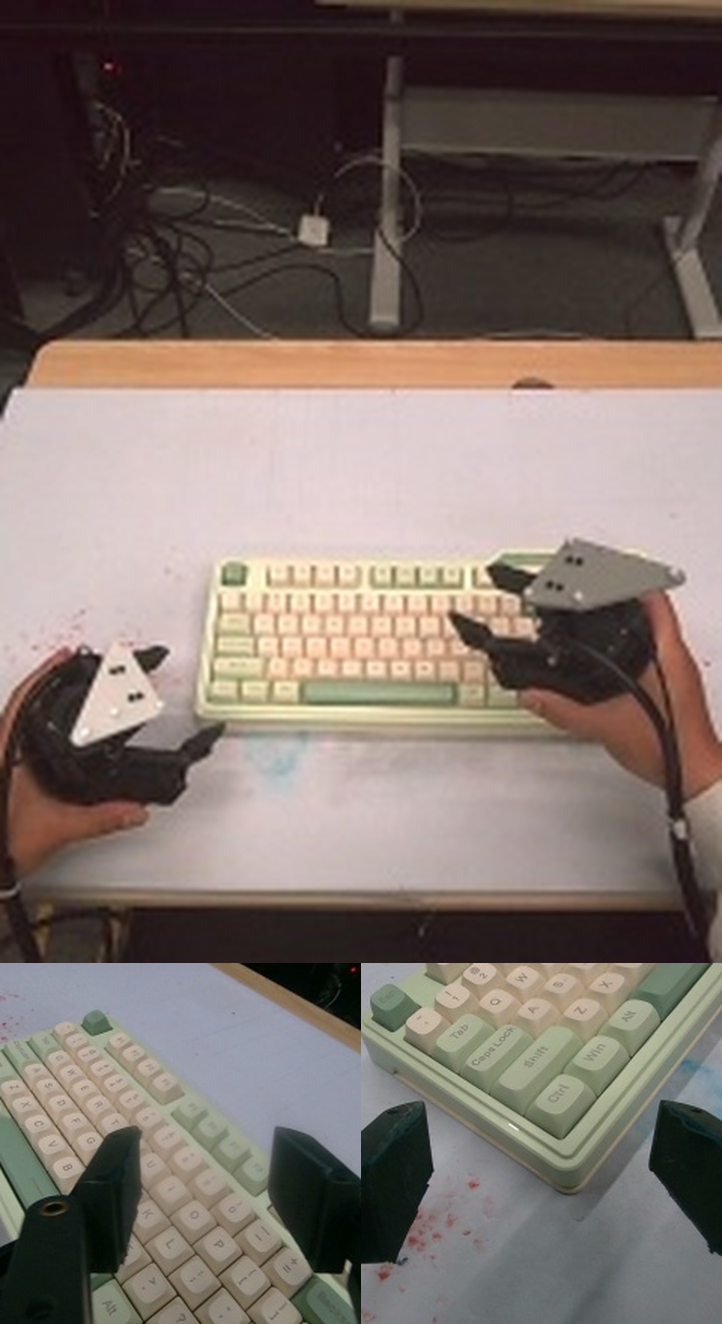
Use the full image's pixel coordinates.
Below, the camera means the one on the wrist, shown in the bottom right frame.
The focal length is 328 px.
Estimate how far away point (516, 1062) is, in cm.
13.1
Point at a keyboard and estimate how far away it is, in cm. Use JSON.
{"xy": [545, 1046], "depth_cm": 13.3}
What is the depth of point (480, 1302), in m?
0.119
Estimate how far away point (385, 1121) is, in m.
0.092
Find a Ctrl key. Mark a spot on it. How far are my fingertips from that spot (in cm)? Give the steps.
Where the fingertips would meet: at (539, 1129), depth: about 10.8 cm
Ctrl key: at (560, 1100), depth: about 11.9 cm
Ahead = object depth - fingertip depth = 11.9 - 10.8 = 1.1 cm
Right of the fingertips: about 0.8 cm
Down from the fingertips: about -1.1 cm
Straight-line distance = sqrt(ahead^2 + right^2 + down^2) = sqrt(1.1^2 + 0.8^2 + (-1.1)^2) = 1.7 cm
